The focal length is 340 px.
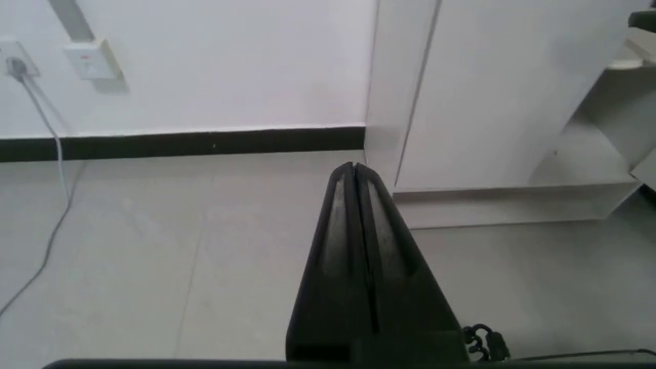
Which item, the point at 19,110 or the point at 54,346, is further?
the point at 19,110

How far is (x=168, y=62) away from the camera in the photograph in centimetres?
73.3

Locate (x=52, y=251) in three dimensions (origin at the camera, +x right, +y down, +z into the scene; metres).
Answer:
(-0.607, 0.137, 0.739)

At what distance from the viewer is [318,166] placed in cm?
91.5

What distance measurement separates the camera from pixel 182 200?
832mm

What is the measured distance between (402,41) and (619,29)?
297mm

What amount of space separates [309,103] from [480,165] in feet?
1.416

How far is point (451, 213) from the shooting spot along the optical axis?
80.4cm

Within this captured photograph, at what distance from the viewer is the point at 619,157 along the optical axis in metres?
0.740

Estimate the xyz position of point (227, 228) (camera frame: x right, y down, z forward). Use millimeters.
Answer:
(-229, 89, 787)

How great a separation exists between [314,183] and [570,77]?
0.576 m

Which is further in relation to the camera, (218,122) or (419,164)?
(218,122)

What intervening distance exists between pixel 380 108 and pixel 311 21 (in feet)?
0.771

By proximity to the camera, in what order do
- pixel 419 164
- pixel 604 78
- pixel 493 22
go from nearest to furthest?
pixel 493 22, pixel 419 164, pixel 604 78

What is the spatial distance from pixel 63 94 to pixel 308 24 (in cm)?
59.1

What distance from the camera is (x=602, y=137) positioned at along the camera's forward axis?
778mm

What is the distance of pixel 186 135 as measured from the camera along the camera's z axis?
867mm

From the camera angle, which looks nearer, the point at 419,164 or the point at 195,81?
the point at 419,164

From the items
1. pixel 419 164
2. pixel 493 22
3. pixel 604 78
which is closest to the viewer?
pixel 493 22

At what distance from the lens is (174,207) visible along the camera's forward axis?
0.819m

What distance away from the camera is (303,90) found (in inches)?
32.05

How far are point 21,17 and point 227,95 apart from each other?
40.6 cm

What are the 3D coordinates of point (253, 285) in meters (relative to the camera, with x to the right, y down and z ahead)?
(-0.148, 0.201, 0.703)
